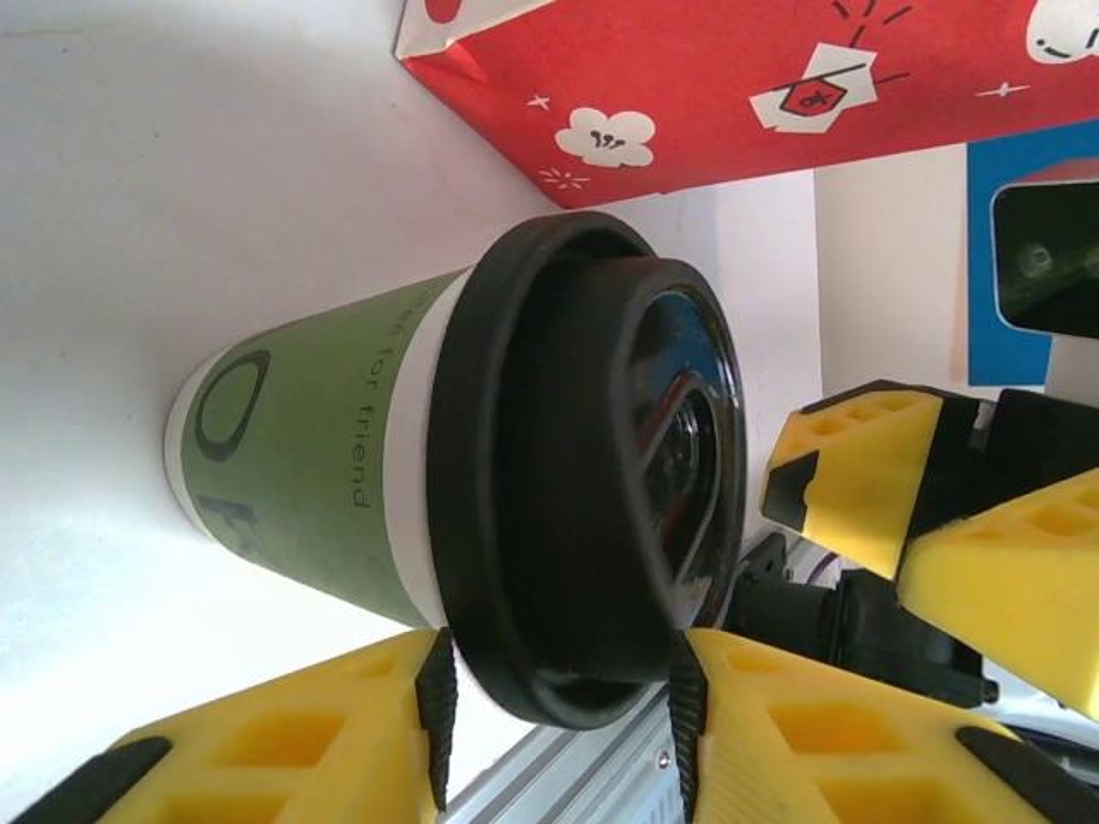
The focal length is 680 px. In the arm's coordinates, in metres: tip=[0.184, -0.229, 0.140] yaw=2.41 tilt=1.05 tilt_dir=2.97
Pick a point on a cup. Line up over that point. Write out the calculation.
Cup: pixel (327, 481)
Going straight down, the gripper lands at: (561, 662)
Error right in the picture ≈ -0.010 m
Error up in the picture ≈ 0.025 m
Picture right, in the arm's axes = (cos(yaw), sin(yaw)) = (cos(2.41), sin(2.41)) = (-0.744, 0.668)
Picture up, in the arm's axes = (-sin(yaw), cos(yaw)) = (-0.668, -0.744)
Move = error right × picture right + error up × picture up = -0.010 × (-0.744, 0.668) + 0.025 × (-0.668, -0.744) = (-0.009, -0.025) m
Goal = tip + move = (0.184, -0.229) + (-0.009, -0.025) = (0.175, -0.254) m
Distance to move = √((-0.009)² + (-0.025)²) = 0.027 m
Lined up already (within 0.02 m)? 0.027 ≥ 0.02, so no
